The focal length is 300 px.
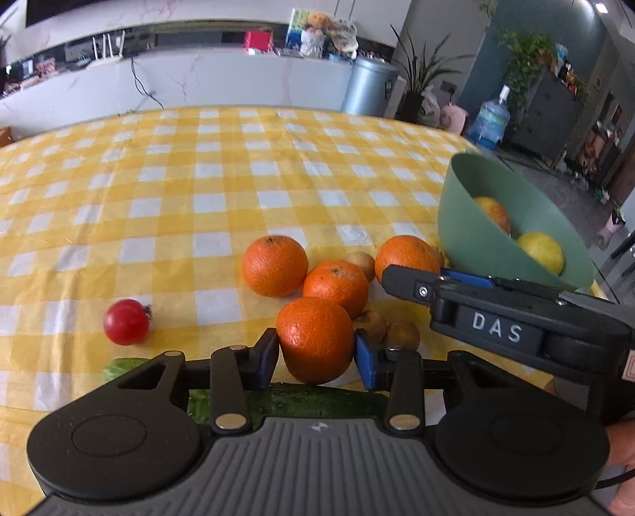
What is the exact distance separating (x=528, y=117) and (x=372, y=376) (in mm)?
2955

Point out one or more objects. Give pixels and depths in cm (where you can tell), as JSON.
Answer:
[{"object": "red tomato", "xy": [127, 322], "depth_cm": 14.5}, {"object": "bowl", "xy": [457, 206], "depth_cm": 22.3}, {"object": "green leaf", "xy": [123, 365]}, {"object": "cucumber", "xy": [318, 401], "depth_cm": 12.7}]

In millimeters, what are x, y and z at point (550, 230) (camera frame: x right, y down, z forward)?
(286, -42, 279)

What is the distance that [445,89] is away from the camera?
1923 millimetres

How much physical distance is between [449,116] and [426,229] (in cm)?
207.9

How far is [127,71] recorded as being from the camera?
3.325 feet

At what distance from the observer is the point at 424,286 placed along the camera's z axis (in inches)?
5.49

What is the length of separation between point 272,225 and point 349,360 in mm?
153

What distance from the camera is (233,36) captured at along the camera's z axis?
4.237 ft

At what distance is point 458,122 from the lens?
6.000ft

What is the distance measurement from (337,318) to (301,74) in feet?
5.42

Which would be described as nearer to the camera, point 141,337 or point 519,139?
point 141,337

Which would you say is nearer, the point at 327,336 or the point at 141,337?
the point at 327,336

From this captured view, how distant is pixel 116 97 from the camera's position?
3.548ft

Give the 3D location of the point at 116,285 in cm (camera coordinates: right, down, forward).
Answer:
(-14.6, 1.5, 17.7)

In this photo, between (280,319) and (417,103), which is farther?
(417,103)

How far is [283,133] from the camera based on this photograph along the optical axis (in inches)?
14.80

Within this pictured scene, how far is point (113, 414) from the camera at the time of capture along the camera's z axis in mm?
52
